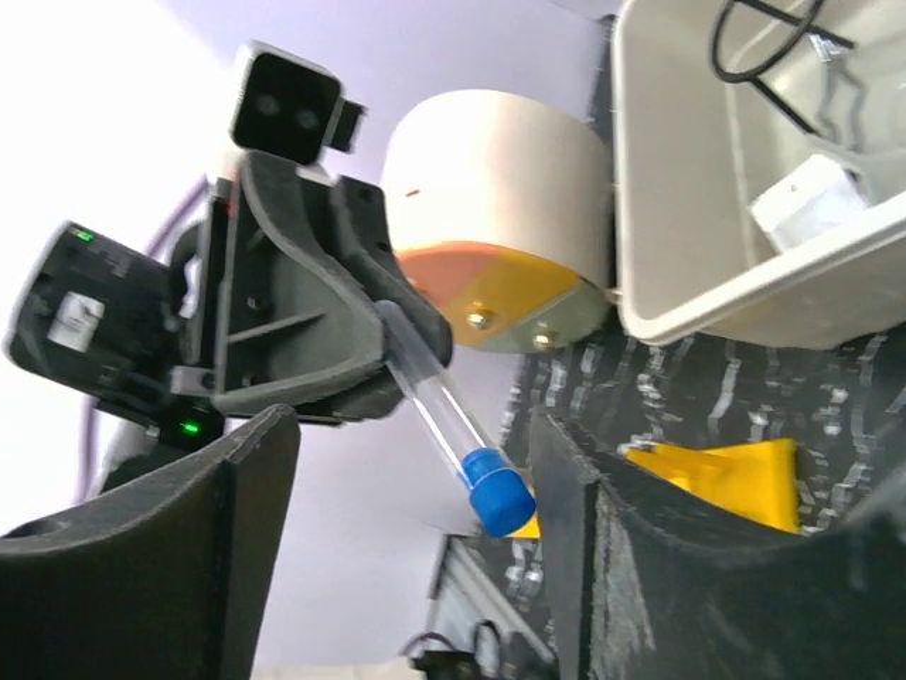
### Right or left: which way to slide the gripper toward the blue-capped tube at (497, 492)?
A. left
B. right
B. right

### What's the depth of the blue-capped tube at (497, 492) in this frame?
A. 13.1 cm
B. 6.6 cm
A. 13.1 cm

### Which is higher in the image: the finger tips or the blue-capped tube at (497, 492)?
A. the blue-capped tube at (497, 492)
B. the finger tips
B. the finger tips

